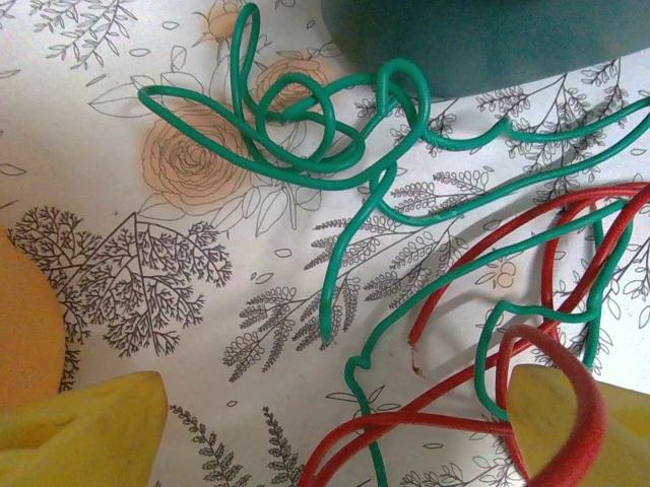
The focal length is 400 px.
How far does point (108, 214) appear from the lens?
0.433ft

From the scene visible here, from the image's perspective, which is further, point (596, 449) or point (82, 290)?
point (82, 290)

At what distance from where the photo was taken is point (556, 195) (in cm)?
13.5

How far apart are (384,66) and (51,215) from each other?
0.117 meters

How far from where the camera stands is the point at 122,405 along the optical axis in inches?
3.03

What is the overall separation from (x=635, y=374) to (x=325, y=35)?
156 mm

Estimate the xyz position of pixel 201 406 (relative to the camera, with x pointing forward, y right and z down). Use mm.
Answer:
(119, -39, 49)

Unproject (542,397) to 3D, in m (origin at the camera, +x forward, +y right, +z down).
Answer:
(0.078, 0.043, 0.031)

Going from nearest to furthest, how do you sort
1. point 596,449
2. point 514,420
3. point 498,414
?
point 596,449 → point 514,420 → point 498,414

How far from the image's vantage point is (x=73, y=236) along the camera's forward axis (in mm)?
130

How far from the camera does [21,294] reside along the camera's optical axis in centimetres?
10.4

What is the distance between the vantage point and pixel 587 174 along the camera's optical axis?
0.136 meters

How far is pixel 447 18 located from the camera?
0.090 metres

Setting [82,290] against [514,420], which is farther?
[82,290]

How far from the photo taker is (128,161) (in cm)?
13.6

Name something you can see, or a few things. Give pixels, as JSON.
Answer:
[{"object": "green cable", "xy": [327, 294]}]

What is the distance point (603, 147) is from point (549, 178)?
27 millimetres

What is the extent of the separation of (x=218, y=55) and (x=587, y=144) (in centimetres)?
13.7
